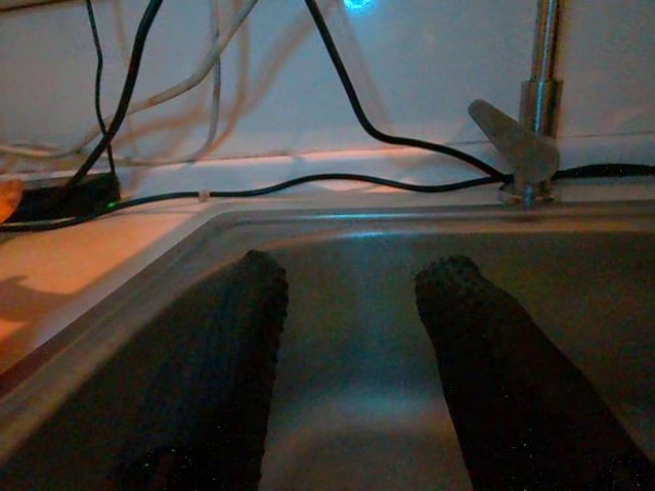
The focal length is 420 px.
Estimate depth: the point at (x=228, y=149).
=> Somewhere near 40.3 centimetres.
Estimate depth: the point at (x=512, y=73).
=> Somewhere near 32.2 centimetres.
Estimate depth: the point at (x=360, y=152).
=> Somewhere near 36.9 centimetres.
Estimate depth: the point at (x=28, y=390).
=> Somewhere near 17.3 centimetres.
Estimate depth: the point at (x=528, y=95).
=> Somewhere near 28.2 centimetres.
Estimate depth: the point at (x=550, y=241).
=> Somewhere near 26.7 centimetres.
